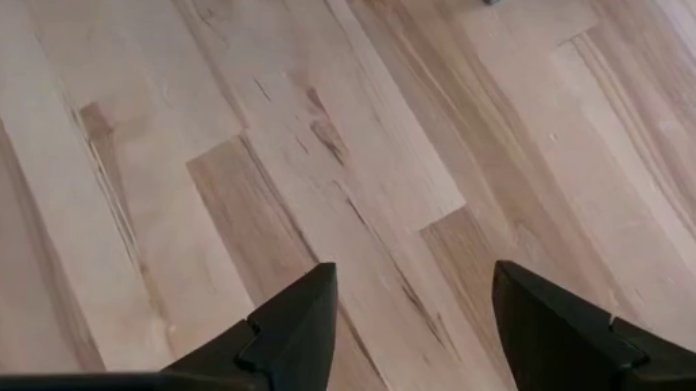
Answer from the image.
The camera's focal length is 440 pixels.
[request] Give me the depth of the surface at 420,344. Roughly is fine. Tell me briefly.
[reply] Somewhere near 9 inches.
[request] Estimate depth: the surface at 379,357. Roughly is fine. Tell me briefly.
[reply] 9 inches from the camera.
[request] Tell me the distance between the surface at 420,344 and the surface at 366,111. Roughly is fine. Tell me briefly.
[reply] Around 5 inches, point to point.
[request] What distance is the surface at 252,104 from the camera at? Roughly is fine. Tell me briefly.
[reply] 11 inches from the camera.
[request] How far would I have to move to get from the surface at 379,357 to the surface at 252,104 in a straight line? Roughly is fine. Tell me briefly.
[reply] Just about 6 inches.
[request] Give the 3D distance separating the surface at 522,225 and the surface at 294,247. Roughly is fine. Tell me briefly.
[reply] Roughly 5 inches.
